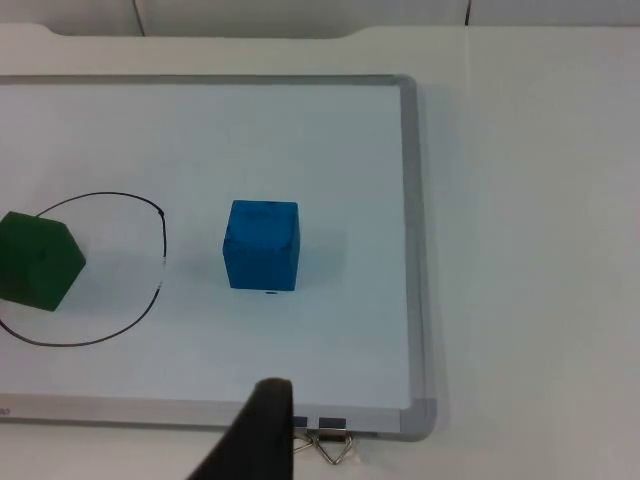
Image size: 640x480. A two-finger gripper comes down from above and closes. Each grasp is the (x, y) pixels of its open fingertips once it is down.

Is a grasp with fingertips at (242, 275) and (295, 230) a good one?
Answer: No

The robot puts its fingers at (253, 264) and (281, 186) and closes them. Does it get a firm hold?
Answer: No

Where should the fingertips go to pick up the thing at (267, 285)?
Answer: [[219, 246], [311, 252]]

